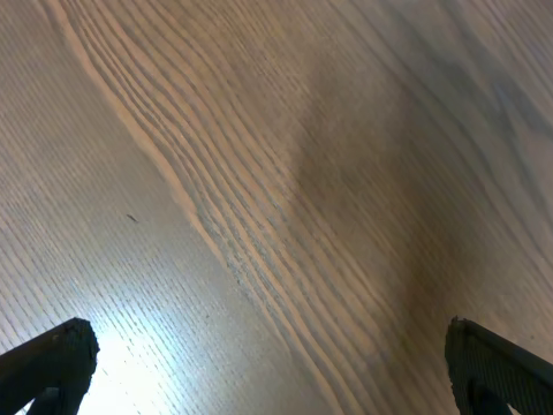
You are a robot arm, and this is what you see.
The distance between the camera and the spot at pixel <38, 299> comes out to 26.0 cm.
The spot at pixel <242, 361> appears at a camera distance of 26.7 cm.
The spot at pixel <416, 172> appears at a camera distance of 29.3 cm.
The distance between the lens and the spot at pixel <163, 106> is 28.2 cm.
